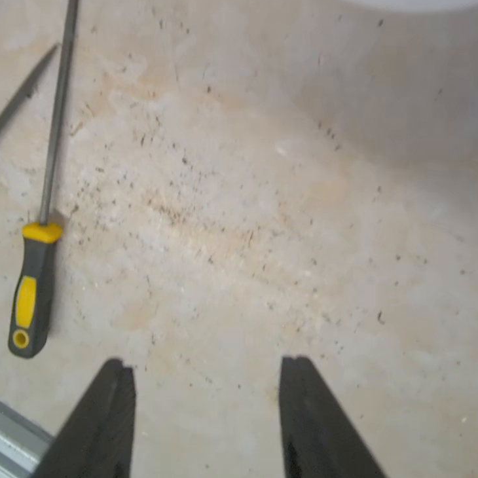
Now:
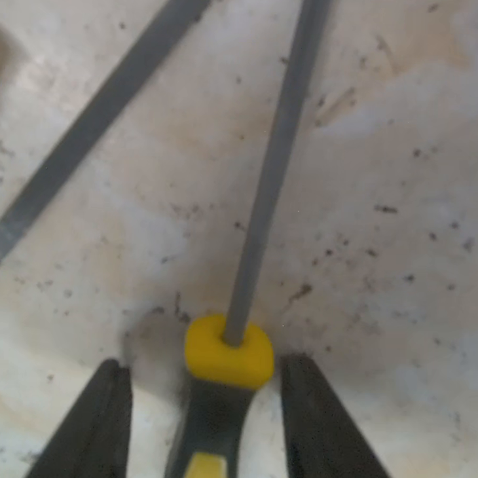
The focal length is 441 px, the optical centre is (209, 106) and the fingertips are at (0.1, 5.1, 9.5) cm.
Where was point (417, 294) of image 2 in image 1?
[118, 209]
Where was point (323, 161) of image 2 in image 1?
[75, 149]
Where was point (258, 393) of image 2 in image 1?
[52, 248]
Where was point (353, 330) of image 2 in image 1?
[97, 228]
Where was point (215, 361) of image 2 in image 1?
[35, 234]
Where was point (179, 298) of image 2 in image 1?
[29, 213]
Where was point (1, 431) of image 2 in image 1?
out of view
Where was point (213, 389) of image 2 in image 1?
[32, 243]
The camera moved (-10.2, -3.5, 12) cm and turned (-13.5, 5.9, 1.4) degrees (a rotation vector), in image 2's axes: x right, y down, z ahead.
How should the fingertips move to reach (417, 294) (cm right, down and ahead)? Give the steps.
In image 1: (118, 209)
Lens distortion: small
Corrected for the turn = (118, 209) rotated by (13.5, -5.9, -1.4) degrees = (74, 107)
Shift in x = 74 − 417 = -343 px
Pixels from centre = 74 − 209 = -135 px
Depth = (focal length × move right − pixels from centre × move ahead) / shift = (441 × (-10.2) − (-135) × 12) / (-343) = (-4498.2 − (-1620)) / (-343) = -2878.2 / (-343) = 8.4 cm
Right of the camera ≈ 4.0 cm
Down from the camera ≈ 3.3 cm
Offset = (right, down, depth) − fingertips = (4.0, 3.3, 8.4) − (0.1, 5.1, 9.5) = (3.9, -1.8, -1.1) cm
Between the fingers? no
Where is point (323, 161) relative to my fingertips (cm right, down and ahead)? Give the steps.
In image 1: (75, 149)
Lens distortion: small
Corrected for the turn = (75, 149) rotated by (13.5, -5.9, -1.4) degrees = (23, 48)
Shift in x = 23 − 323 = -300 px
Pixels from centre = 23 − 209 = -186 px
Depth = (focal length × move right − pixels from centre × move ahead) / shift = (441 × (-10.2) − (-186) × 12) / (-300) = (-4498.2 − (-2232)) / (-300) = -2266.2 / (-300) = 7.6 cm
Right of the camera = (x − centre x) × depth / focal length = (323 − 209) × 7.6 / 441 = 2.0 cm
Down from the camera = (y − centre y) × depth / focal length = (161 − 106) × 7.6 / 441 = 0.9 cm
Offset = (right, down, depth) − fingertips = (2.0, 0.9, 7.6) − (0.1, 5.1, 9.5) = (1.9, -4.2, -1.9) cm
Between the fingers? no
